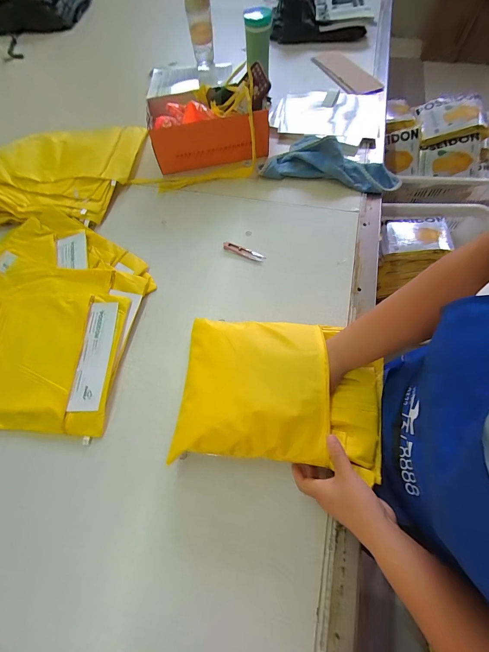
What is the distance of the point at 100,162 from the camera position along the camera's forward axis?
0.768 m

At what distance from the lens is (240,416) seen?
39.0 centimetres

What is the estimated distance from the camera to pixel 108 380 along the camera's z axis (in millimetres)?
495

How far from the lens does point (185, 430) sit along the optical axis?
40.8cm

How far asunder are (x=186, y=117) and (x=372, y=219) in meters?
0.529

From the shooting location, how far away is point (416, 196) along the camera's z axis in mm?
1606

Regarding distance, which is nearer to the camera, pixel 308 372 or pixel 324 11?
pixel 308 372

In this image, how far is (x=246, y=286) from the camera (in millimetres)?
591

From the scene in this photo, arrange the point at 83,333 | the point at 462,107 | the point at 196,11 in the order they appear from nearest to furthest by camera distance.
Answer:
the point at 83,333
the point at 196,11
the point at 462,107

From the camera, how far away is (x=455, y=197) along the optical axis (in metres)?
1.583

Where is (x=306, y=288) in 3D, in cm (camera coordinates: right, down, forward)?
(13.5, -8.2, 58.8)

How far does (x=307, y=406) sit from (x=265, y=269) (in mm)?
331

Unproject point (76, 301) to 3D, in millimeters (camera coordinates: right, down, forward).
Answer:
(-342, -50, 555)

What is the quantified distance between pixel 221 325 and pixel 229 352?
0.069 m

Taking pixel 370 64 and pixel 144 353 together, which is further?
pixel 370 64

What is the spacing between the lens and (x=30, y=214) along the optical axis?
674 mm

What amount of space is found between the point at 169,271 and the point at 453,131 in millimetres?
1824

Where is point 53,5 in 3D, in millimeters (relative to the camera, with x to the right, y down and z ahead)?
(-807, -1355, 1150)

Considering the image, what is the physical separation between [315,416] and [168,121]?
2.449 feet

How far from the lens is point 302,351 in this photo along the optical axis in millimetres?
416

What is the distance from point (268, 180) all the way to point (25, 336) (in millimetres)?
669

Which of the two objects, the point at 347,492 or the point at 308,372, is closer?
the point at 347,492

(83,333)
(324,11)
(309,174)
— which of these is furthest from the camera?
(324,11)
